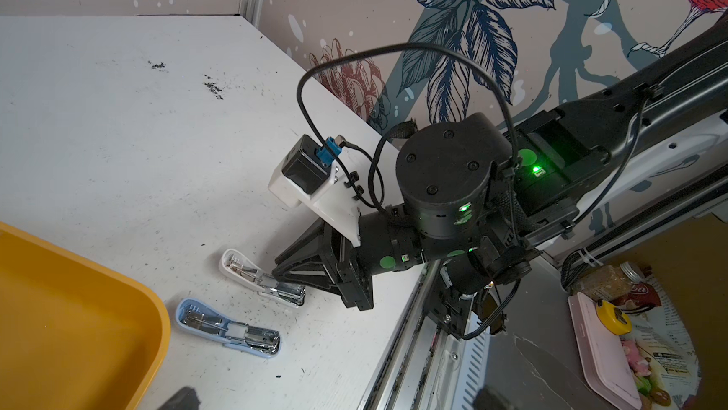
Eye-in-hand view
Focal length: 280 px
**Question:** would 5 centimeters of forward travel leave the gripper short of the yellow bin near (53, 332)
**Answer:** Yes

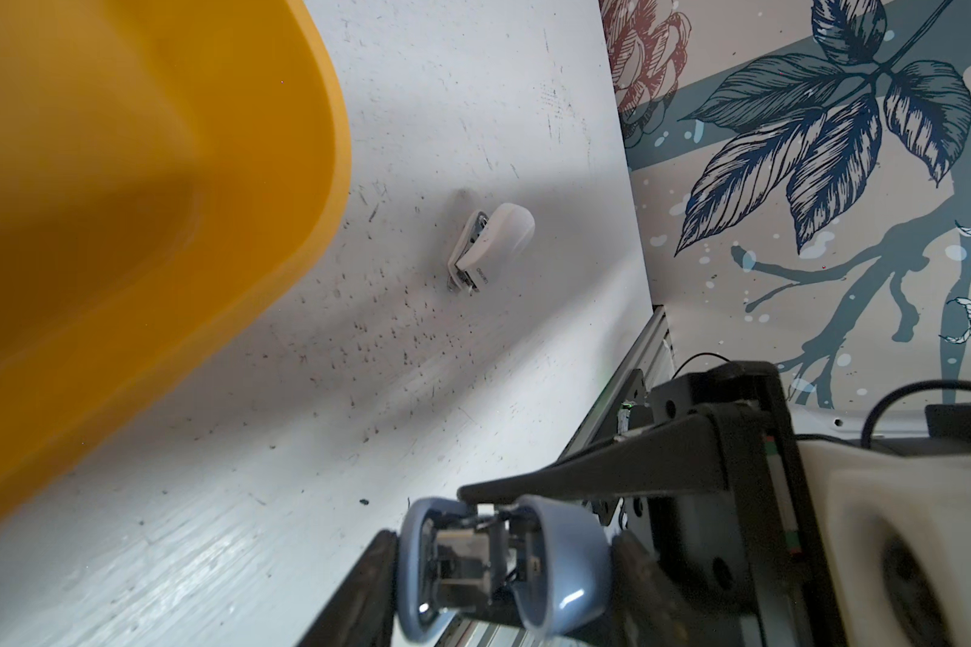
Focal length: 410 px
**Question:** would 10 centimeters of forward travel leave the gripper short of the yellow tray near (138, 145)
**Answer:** No

